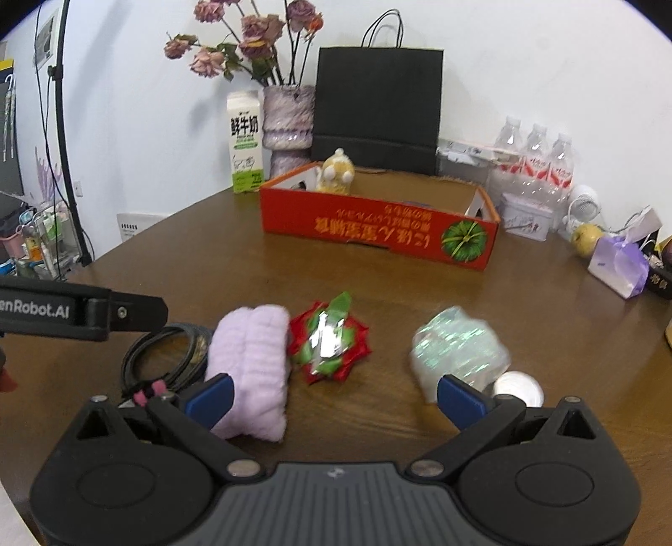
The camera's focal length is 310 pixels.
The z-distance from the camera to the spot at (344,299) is 234mm.
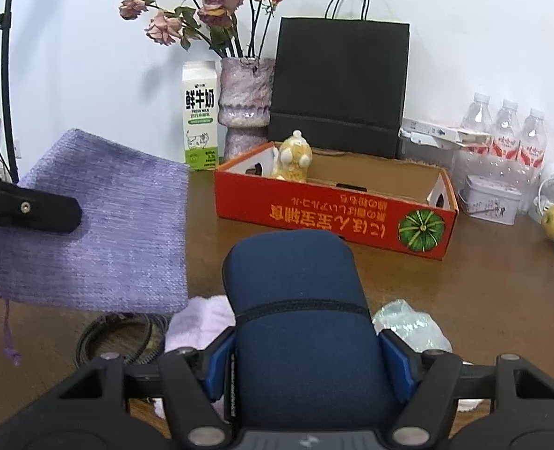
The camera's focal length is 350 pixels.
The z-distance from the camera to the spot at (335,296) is 136mm.
